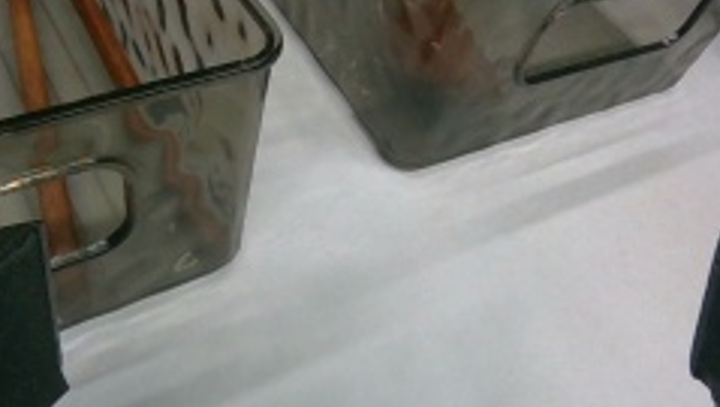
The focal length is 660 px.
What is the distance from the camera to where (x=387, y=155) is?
22.4cm

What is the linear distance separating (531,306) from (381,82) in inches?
3.32

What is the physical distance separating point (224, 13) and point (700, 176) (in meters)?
0.198

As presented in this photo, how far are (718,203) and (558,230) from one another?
0.237 ft

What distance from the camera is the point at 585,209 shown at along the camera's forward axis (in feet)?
0.767

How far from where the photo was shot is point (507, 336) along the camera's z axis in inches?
7.66

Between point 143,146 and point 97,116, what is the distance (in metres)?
0.014

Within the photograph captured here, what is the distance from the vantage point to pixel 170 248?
0.160 meters

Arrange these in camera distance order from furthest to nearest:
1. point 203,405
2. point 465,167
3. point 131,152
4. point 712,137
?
1. point 712,137
2. point 465,167
3. point 203,405
4. point 131,152

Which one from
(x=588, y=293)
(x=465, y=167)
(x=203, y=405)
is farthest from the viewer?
(x=465, y=167)

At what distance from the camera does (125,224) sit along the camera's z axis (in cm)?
14.3

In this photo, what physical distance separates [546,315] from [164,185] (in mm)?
123

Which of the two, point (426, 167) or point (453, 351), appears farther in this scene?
point (426, 167)

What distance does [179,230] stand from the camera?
156 millimetres

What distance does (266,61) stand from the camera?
12.9cm

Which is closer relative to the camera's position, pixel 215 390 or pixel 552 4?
pixel 215 390

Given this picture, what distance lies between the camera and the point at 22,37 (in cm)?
21.0

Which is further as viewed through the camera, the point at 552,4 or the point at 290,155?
the point at 290,155

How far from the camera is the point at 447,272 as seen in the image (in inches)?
8.02

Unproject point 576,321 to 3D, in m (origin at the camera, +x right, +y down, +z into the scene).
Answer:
(0.066, 0.036, 0.204)

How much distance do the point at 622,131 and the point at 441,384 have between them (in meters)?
0.140

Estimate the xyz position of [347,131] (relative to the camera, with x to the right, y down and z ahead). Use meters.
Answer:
(-0.005, -0.025, 0.230)

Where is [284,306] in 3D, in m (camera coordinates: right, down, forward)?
(-0.021, 0.029, 0.183)
